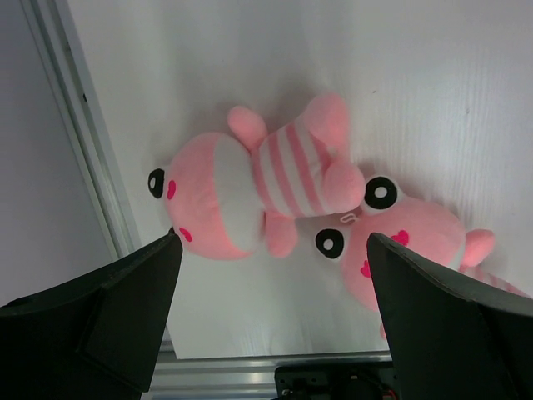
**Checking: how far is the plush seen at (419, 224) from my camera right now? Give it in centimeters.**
26.9 centimetres

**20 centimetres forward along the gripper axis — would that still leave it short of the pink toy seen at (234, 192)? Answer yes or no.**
no

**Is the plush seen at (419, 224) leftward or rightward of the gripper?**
right

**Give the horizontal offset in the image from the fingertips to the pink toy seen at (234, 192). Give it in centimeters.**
3.1 centimetres left

